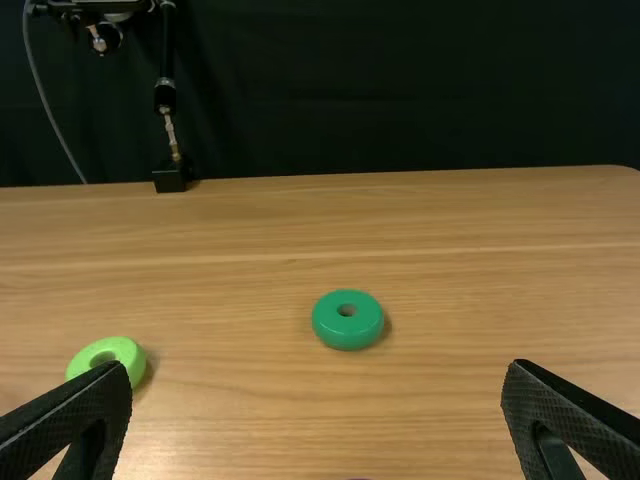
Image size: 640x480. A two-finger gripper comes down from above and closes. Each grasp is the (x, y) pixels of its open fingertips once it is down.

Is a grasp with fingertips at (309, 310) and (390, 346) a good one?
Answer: Yes

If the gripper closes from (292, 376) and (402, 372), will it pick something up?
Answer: No

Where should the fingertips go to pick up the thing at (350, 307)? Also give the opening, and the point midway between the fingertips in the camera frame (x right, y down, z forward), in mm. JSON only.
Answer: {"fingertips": [[300, 325], [396, 327]], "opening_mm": 79, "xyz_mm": [28, 70, 322]}

